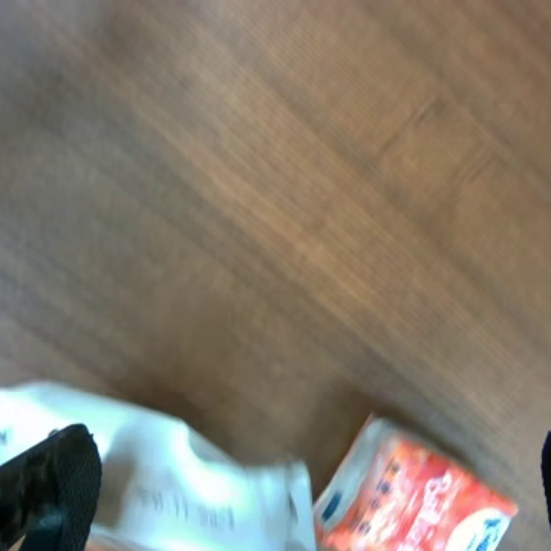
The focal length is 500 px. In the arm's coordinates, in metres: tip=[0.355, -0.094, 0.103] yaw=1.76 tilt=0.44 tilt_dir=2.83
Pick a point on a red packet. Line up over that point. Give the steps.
Red packet: at (418, 498)
Going straight down, the gripper lands at: (260, 336)
Error right in the image ≈ 0.060 m
Error up in the image ≈ -0.062 m
Image right, in the arm's axes = (cos(yaw), sin(yaw)) = (cos(1.76), sin(1.76)) = (-0.188, 0.982)
Image up, in the arm's axes = (-sin(yaw), cos(yaw)) = (-0.982, -0.188)
Move = error right · image right + error up · image up = 0.060 · (-0.188, 0.982) + (-0.062) · (-0.982, -0.188) = (0.050, 0.071) m
New position = tip + move = (0.355, -0.094) + (0.050, 0.071) = (0.405, -0.023) m
Distance to move = √(0.050² + 0.071²) = 0.087 m
Lined up to begin with (within 0.02 m)? 0.087 ≥ 0.02, so no
